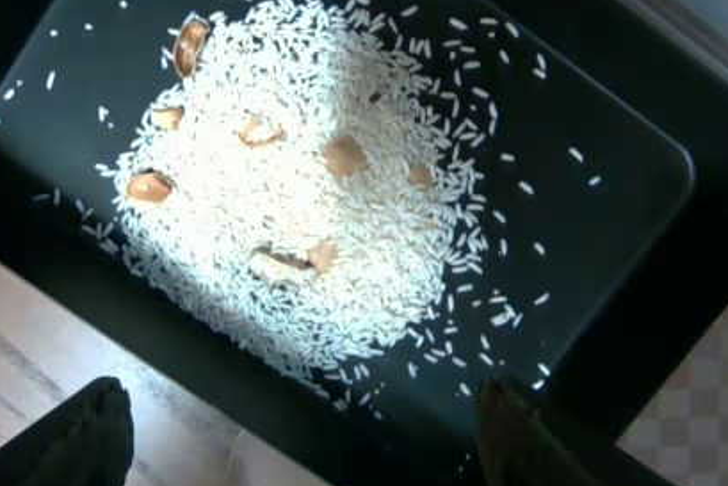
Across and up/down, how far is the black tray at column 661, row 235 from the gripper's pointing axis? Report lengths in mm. It's 146 mm right and 41 mm down.
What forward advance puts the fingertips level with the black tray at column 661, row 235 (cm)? About 13.1 cm, forward only.
